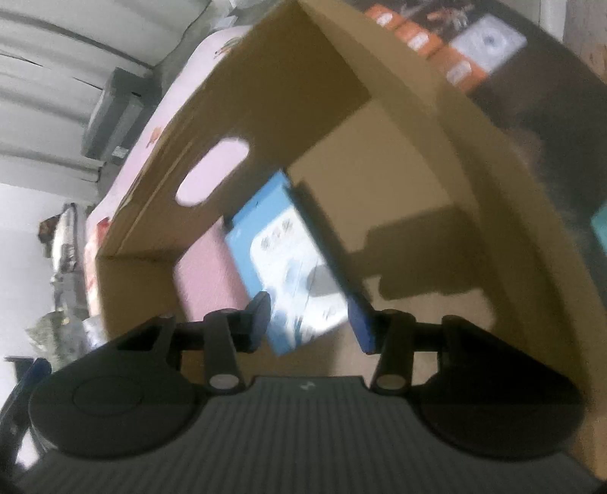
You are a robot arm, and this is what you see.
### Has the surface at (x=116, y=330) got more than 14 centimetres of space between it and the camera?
Yes.

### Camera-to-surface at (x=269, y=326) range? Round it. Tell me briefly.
19 centimetres.

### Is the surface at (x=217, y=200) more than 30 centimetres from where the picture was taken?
No.

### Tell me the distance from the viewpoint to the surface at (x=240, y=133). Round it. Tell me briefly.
I'd say 17 centimetres.

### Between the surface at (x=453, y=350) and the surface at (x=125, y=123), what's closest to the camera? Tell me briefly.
The nearer one is the surface at (x=453, y=350).

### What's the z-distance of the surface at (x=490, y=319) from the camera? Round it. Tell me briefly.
It's roughly 13 centimetres from the lens.

